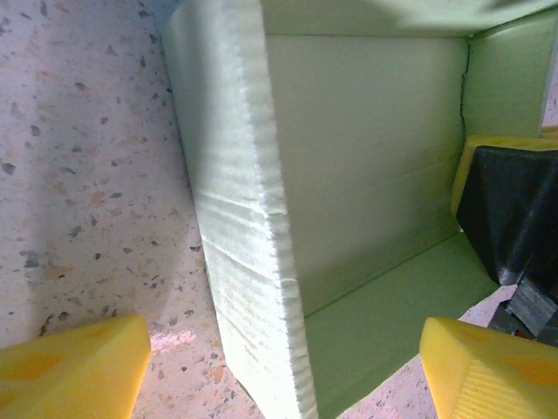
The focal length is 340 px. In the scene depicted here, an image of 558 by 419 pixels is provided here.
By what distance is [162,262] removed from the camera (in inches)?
3.73

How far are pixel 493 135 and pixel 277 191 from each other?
145 millimetres

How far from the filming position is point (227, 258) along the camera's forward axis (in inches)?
3.30

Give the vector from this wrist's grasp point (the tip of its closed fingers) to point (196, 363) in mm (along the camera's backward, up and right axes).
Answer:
(-13, -14, -27)

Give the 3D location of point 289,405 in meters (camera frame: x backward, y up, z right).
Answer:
(-0.077, -0.045, 0.002)

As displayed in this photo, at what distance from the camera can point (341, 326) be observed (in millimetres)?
127

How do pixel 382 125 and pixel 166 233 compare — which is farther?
pixel 382 125

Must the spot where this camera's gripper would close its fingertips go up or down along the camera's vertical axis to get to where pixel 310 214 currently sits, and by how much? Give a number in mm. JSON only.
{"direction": "up", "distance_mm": 32}

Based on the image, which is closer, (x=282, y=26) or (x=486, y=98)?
(x=282, y=26)

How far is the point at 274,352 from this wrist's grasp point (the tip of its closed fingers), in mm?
19

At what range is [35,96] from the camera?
72 mm

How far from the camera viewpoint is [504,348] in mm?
71

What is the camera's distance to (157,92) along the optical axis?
0.087 meters

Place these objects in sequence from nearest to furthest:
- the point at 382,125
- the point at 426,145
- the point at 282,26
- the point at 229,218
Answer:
the point at 229,218
the point at 282,26
the point at 382,125
the point at 426,145

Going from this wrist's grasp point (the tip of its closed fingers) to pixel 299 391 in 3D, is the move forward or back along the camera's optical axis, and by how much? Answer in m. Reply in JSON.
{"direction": "back", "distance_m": 0.021}

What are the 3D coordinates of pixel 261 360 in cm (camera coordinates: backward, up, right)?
(-8.3, -3.7, -0.4)

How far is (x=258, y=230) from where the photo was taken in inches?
2.54

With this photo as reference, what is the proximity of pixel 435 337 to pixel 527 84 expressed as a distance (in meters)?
0.123

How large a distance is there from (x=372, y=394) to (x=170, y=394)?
108 mm

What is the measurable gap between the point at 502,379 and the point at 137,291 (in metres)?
0.085

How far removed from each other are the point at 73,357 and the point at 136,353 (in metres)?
0.021

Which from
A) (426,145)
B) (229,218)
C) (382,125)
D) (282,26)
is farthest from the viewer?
(426,145)

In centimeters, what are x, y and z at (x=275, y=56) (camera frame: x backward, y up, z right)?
(-10.3, 4.7, -0.1)

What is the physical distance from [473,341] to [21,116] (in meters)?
0.109

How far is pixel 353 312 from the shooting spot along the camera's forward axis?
134 mm

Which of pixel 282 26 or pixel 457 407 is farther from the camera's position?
pixel 282 26

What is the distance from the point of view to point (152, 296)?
0.095 meters
